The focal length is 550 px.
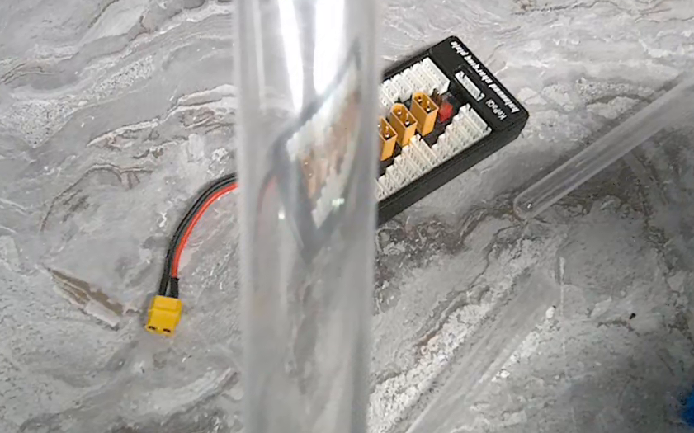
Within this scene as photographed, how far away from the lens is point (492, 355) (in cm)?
26.7

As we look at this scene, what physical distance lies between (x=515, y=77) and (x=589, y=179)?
77mm

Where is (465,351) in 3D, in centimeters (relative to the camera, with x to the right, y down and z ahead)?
(5.7, 6.2, 26.8)

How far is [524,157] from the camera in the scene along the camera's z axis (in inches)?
12.80

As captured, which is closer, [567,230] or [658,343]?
[658,343]

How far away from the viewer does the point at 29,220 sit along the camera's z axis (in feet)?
0.949

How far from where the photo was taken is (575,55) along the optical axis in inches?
14.37

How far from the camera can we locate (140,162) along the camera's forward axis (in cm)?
31.1

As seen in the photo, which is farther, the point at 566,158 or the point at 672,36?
the point at 672,36

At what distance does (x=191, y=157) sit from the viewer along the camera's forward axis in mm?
314

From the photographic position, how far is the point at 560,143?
1.087ft

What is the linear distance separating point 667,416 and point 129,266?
267mm

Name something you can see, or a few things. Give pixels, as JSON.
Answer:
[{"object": "red wire", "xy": [192, 224]}, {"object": "clear test tube", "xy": [304, 221]}]

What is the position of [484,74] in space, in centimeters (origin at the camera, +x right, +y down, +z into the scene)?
(7.8, -7.5, 32.9)

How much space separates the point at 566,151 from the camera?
1.079 ft

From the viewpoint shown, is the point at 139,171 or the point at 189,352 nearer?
the point at 189,352

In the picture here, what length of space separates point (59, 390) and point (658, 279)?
0.300 meters

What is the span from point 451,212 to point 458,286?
0.134ft
